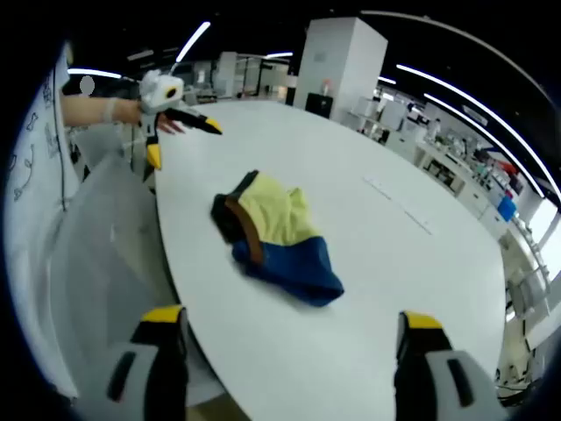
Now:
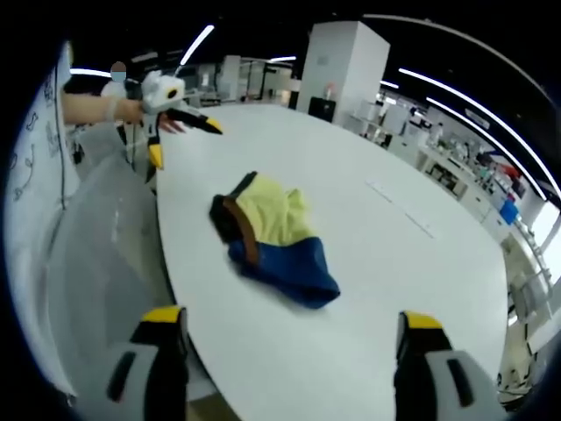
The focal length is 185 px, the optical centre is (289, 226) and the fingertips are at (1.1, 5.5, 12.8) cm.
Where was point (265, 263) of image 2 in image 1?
[269, 263]
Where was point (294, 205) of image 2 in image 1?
[296, 204]
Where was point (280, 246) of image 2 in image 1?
[283, 245]
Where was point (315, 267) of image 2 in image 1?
[319, 266]
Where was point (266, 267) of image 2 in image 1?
[270, 267]
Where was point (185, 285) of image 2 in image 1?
[187, 284]
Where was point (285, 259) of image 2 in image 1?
[289, 258]
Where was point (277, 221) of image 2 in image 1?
[280, 221]
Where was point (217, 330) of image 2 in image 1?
[223, 329]
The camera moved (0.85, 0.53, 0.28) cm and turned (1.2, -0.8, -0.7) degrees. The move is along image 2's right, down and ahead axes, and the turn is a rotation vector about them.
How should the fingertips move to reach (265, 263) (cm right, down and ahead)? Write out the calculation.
Match in image 1: (269, 263)
Lens distortion: small
Without the rotation = (269, 263) rotated by (-1.2, 0.8, 0.7) degrees = (271, 267)
Parallax in x = 271 − 265 = 6 px, too small to triangulate
Estimated depth ≈ 24.3 cm
Right of the camera ≈ -3.3 cm
Down from the camera ≈ 5.0 cm
From the fingertips = (right, down, depth) − fingertips = (-3.3, 5.0, 24.3) − (1.1, 5.5, 12.8) = (-4.4, -0.5, 11.5) cm
If I closed now, would that point be between the fingertips? no
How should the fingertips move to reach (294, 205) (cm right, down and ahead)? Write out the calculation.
Match in image 1: (296, 204)
Lens distortion: small
Without the rotation = (296, 204) rotated by (-1.2, 0.8, 0.7) degrees = (299, 208)
Parallax in x = 299 − 294 = 5 px, too small to triangulate
Estimated depth ≈ 33.9 cm
Right of the camera = (x − centre x) × depth / focal length = (294 − 289) × 33.9 / 185 = 0.9 cm
Down from the camera = (y − centre y) × depth / focal length = (205 − 226) × 33.9 / 185 = -3.8 cm
From the fingertips = (right, down, depth) − fingertips = (0.9, -3.8, 33.9) − (1.1, 5.5, 12.8) = (-0.2, -9.3, 21.1) cm
If I closed now, would that point be between the fingertips? no
